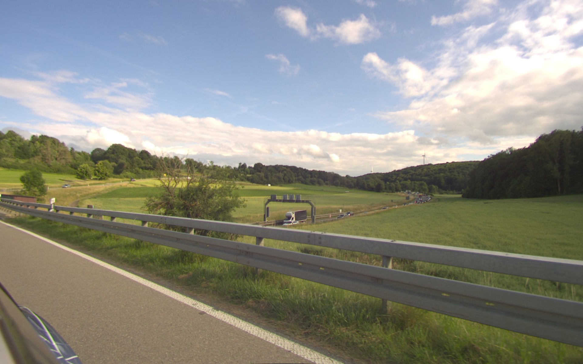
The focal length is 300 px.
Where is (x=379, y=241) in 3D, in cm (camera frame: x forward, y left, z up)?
(4115, -1255, -796)

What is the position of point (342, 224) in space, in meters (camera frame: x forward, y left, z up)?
(61.06, -11.16, -8.63)

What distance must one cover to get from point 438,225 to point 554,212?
38.3 metres

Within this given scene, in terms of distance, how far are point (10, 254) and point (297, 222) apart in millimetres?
65650

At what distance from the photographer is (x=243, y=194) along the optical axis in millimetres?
23213

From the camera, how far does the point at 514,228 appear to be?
154 ft

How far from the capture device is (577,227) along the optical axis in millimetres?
46320

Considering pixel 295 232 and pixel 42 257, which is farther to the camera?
pixel 295 232

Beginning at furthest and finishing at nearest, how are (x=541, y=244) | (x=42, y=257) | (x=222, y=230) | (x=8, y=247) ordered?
1. (x=541, y=244)
2. (x=222, y=230)
3. (x=8, y=247)
4. (x=42, y=257)

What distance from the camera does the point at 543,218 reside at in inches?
2316

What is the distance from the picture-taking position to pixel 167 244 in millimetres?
20457

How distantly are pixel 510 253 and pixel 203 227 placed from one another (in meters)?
30.6

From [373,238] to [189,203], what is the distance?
1175 inches

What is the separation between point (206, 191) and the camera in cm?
2129

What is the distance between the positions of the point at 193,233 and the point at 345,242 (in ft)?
78.2

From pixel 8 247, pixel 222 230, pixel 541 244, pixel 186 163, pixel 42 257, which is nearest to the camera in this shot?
pixel 42 257

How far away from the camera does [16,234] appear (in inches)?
550

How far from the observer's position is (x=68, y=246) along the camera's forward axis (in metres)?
9.60

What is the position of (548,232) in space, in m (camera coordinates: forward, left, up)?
(43.02, -37.10, -7.08)

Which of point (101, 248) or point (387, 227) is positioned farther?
point (387, 227)

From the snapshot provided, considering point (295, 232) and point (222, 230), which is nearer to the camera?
point (222, 230)

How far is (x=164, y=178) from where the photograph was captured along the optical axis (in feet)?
73.7

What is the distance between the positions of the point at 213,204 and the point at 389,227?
41959 millimetres
